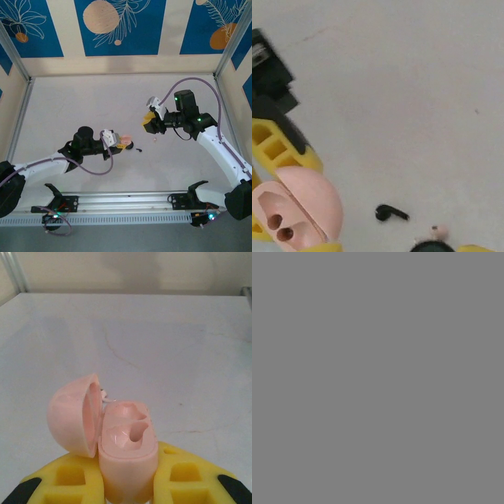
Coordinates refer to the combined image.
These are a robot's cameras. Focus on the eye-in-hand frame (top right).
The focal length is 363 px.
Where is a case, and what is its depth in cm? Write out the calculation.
Location: (297, 215)
Opposite edges: (270, 236), (330, 185)
Size in pixels = sqrt((330 - 270)**2 + (236 - 185)**2) = 79 px
Real size ~ 4.1 cm
Depth = focal length * real size / size in pixels = 363 * 4.1 / 79 = 18.8 cm
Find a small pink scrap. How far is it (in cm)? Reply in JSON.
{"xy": [434, 233], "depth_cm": 33.6}
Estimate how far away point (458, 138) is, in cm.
39.6
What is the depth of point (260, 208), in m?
0.182
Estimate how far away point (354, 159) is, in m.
0.402
